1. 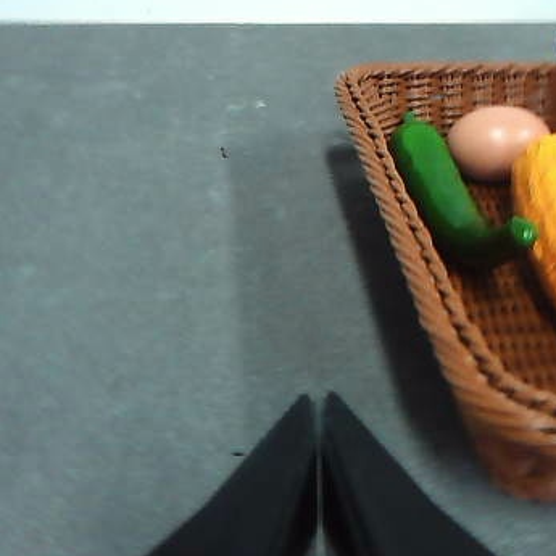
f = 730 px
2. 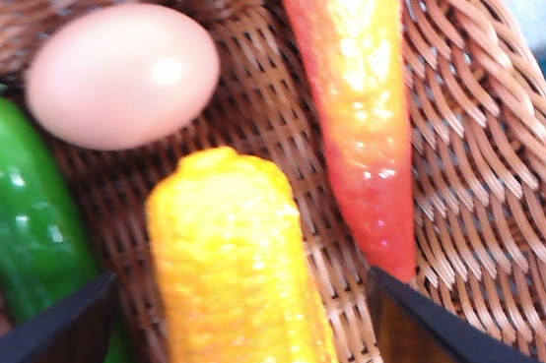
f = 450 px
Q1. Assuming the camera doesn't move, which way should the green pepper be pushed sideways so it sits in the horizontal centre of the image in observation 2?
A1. right

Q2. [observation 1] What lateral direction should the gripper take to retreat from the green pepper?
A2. left

